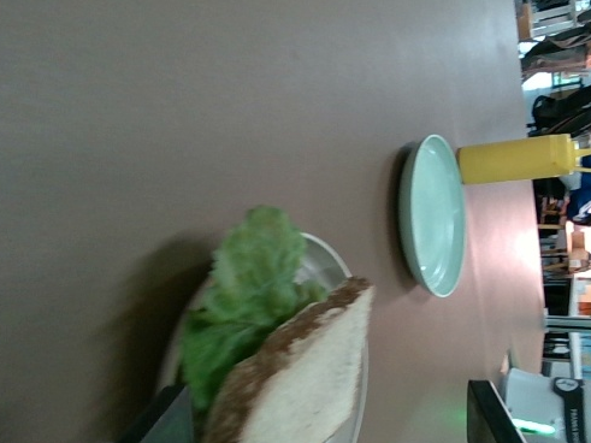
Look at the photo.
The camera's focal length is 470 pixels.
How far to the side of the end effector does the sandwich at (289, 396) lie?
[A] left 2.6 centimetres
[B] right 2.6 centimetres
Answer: [A] left 2.6 centimetres
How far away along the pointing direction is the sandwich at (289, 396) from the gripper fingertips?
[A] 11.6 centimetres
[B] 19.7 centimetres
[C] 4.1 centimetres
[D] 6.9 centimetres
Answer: [D] 6.9 centimetres
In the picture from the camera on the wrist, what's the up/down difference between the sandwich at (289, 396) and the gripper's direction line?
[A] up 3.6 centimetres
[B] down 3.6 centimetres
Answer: [B] down 3.6 centimetres
